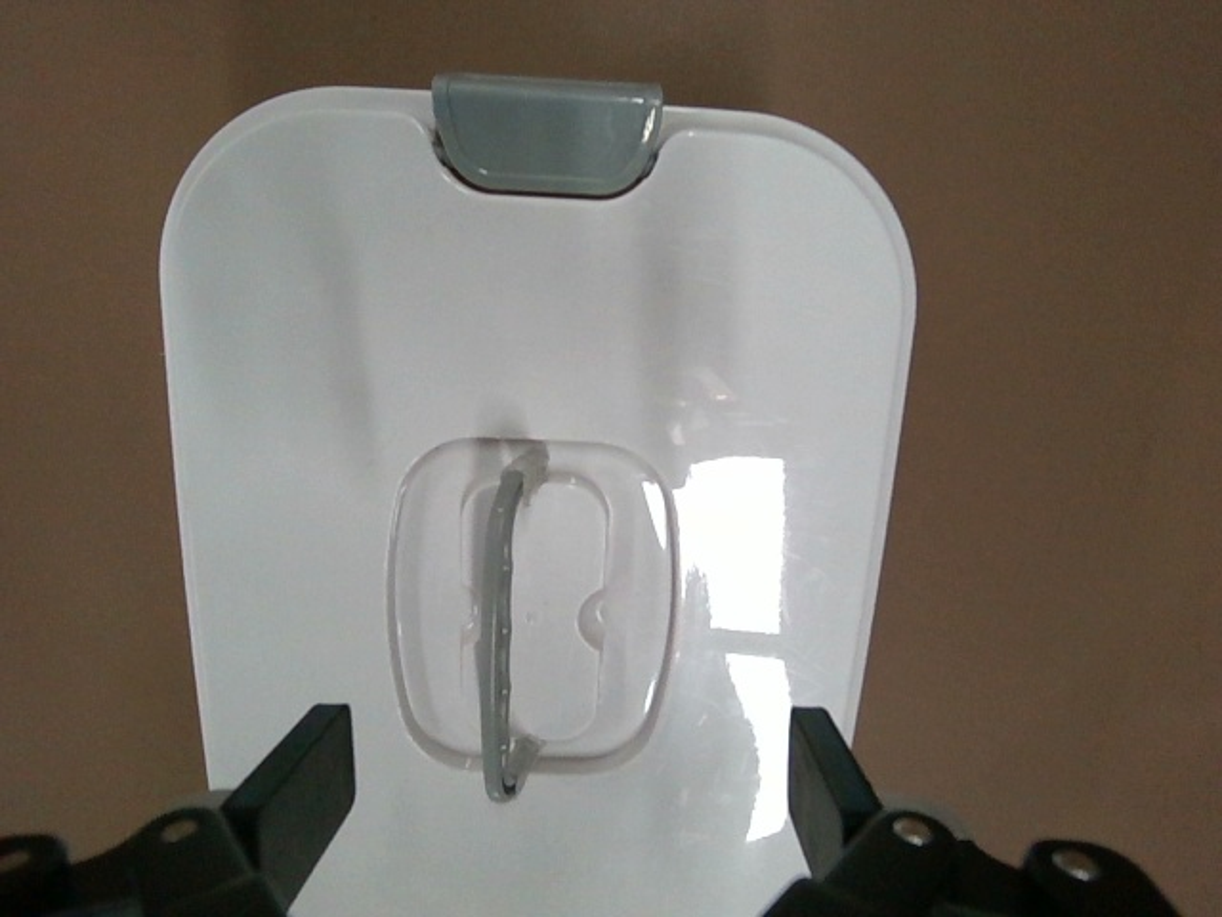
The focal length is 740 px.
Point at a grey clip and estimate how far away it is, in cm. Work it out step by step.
Pixel: (575, 138)
Opposite edges: (437, 130), (656, 142)
Size in pixels = √((656 − 437)² + (142 − 130)²) = 219 px
Actual size ≈ 6.2 cm
Distance from the camera = focal length × actual size / size in pixels = 740 × 6.2 / 219 = 20.9 cm
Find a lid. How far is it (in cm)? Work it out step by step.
Pixel: (592, 428)
Opposite edges: (180, 502), (886, 502)
Size in pixels = 886 − 180 = 706 px
Actual size ≈ 23.4 cm
Distance from the camera = focal length × actual size / size in pixels = 740 × 23.4 / 706 = 24.5 cm
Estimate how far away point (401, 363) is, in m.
0.231
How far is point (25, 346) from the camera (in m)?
0.367
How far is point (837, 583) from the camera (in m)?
0.251
